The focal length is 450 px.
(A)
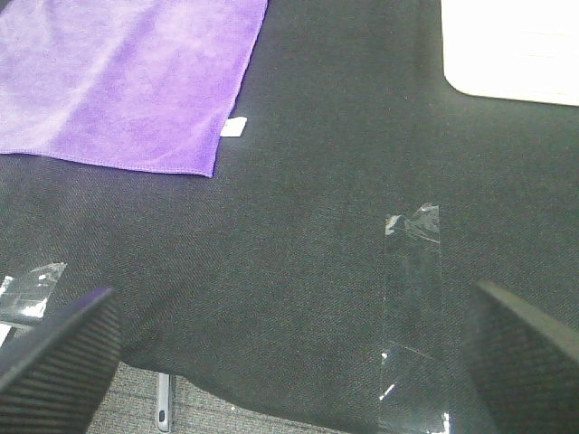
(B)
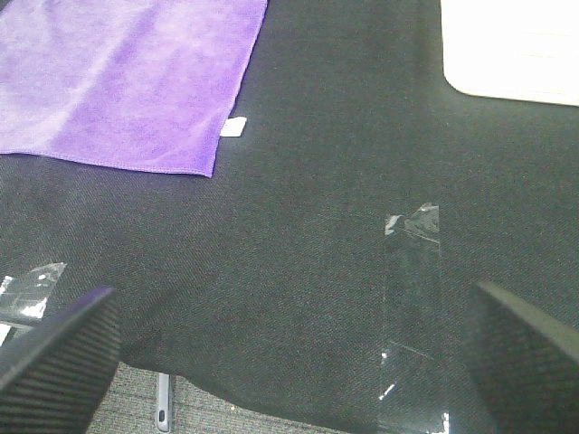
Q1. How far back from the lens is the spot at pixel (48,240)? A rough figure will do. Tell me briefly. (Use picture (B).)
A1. Roughly 376 millimetres.

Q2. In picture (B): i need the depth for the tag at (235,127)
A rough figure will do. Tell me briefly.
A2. Around 444 millimetres.

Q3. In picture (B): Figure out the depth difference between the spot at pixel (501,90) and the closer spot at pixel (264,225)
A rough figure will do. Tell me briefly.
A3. The gap is 88 millimetres.

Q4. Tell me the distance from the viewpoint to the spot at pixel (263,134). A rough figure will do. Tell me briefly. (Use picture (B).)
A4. Maybe 439 millimetres.

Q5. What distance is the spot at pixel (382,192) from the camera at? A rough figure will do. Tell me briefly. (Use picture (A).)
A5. Looks like 402 millimetres.

